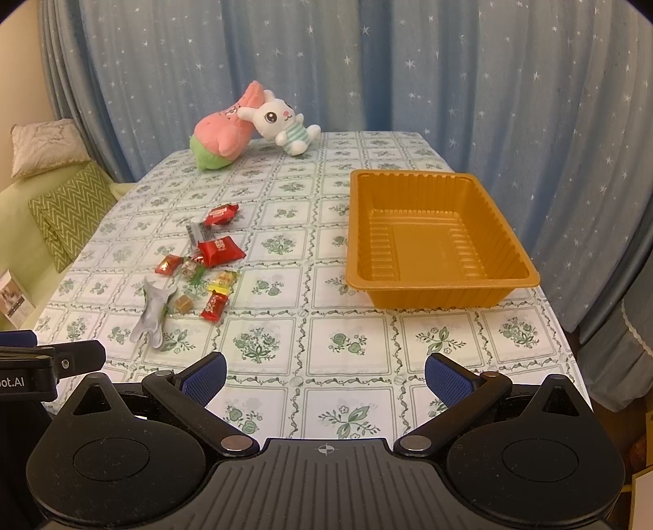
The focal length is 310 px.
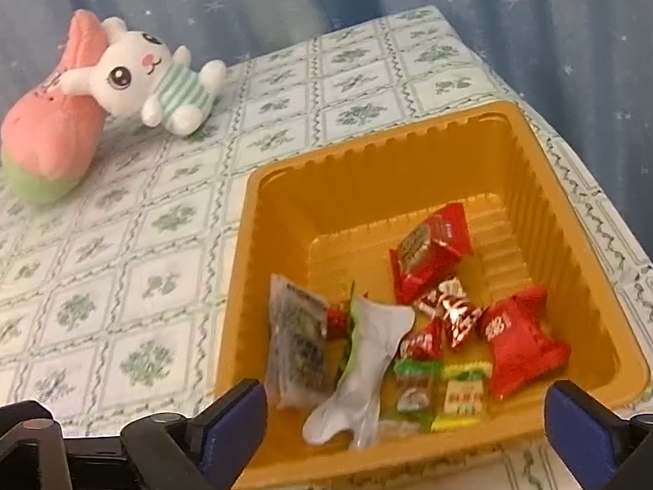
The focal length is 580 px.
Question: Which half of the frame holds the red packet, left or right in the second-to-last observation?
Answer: left

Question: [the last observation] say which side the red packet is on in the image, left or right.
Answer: right

